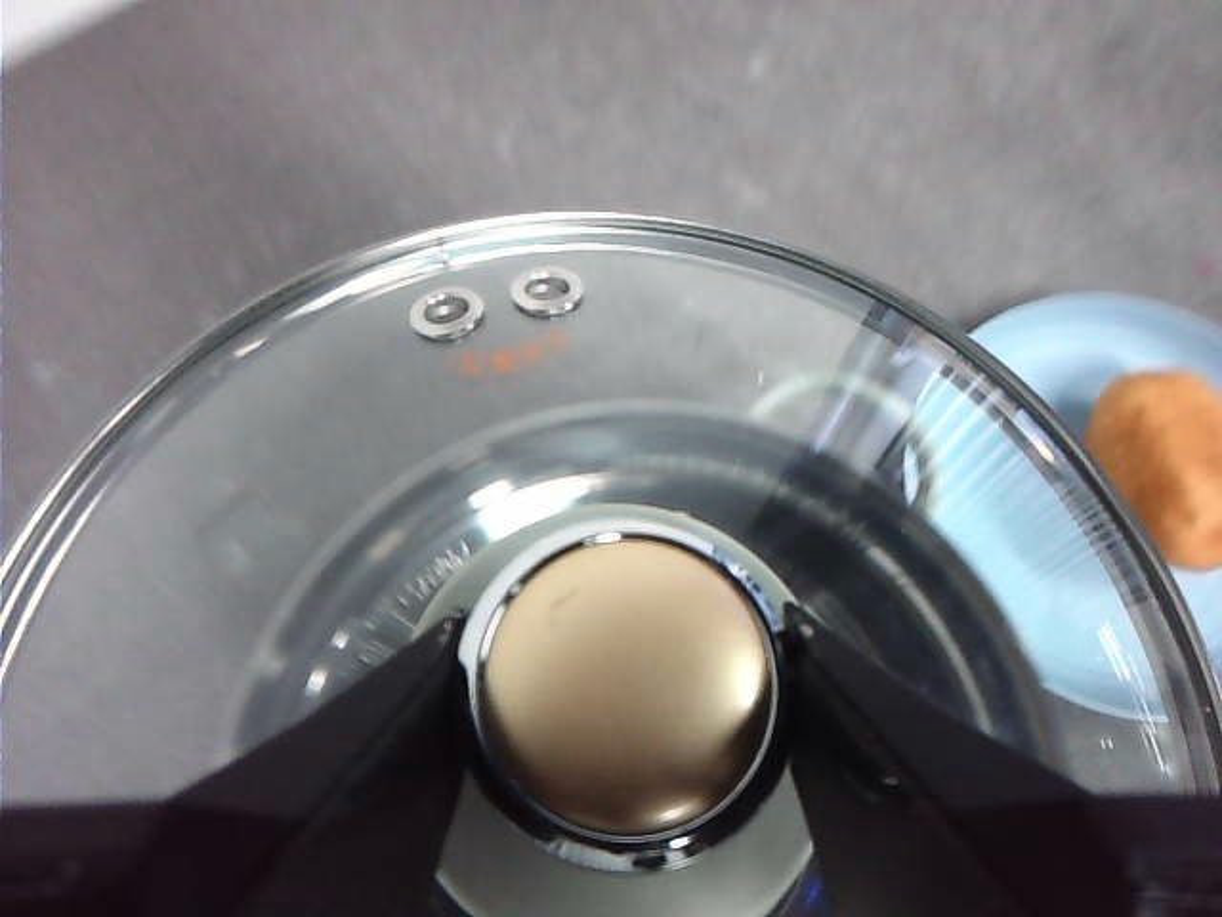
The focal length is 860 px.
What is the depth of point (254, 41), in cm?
50.2
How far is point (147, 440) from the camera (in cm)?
16.3
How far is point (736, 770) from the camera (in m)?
0.101
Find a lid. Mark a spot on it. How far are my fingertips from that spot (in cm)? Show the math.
Where the fingertips would meet: at (624, 634), depth: about 13.3 cm
Lid: at (210, 491), depth: about 16.6 cm
Forward = object depth - fingertip depth = 16.6 - 13.3 = 3.3 cm
Right of the fingertips: about -7.9 cm
Down from the fingertips: about -2.1 cm
Distance = sqrt(forward^2 + right^2 + down^2) = sqrt(3.3^2 + (-7.9)^2 + (-2.1)^2) = 8.8 cm
